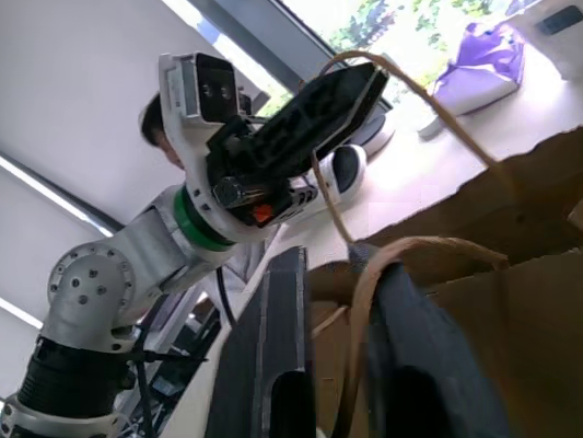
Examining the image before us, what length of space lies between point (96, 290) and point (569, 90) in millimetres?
450

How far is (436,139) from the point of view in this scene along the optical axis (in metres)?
0.589

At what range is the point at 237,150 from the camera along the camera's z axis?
0.222 m

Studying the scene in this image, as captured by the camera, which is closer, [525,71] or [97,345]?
[97,345]

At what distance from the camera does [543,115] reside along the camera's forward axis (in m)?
0.429

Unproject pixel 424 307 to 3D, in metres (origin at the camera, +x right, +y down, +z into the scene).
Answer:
(0.022, 0.015, 0.072)

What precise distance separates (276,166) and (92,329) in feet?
0.475

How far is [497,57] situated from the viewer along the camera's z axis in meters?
0.511

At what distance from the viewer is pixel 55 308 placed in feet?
0.822

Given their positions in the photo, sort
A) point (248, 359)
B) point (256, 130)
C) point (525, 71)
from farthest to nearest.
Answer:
point (525, 71) → point (256, 130) → point (248, 359)

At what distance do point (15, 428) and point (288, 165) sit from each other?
0.209m

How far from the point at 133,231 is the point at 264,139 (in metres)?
0.109

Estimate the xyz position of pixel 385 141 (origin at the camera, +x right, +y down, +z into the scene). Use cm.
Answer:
(15.8, -13.0, 72.7)

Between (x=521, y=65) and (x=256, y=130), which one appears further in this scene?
(x=521, y=65)

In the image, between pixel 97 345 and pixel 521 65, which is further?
pixel 521 65

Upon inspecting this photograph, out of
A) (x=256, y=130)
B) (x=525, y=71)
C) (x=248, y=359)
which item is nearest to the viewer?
(x=248, y=359)

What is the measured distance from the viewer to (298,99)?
194 mm

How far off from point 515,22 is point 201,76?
32.1 centimetres

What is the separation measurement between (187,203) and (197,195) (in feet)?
0.062

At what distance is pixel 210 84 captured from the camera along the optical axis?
24.2 centimetres

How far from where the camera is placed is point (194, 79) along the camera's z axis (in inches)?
9.17

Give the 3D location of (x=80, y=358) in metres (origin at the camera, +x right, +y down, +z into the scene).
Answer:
(-0.122, 0.081, 0.247)

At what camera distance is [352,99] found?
7.23 inches
